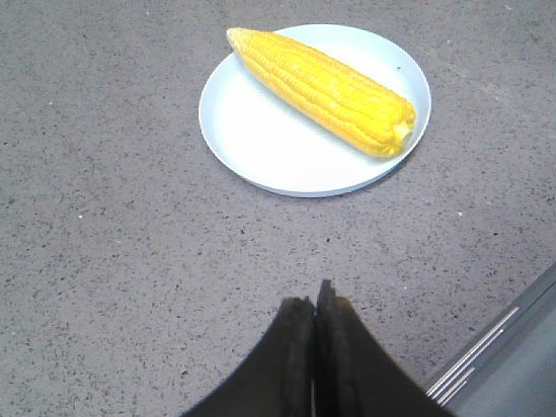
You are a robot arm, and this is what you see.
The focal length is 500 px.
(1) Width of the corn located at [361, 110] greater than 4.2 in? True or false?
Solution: false
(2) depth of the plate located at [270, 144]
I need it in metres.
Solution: 0.391 m
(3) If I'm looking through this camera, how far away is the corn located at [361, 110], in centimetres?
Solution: 35.0 cm
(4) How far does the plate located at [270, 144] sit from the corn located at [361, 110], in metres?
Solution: 0.081 m
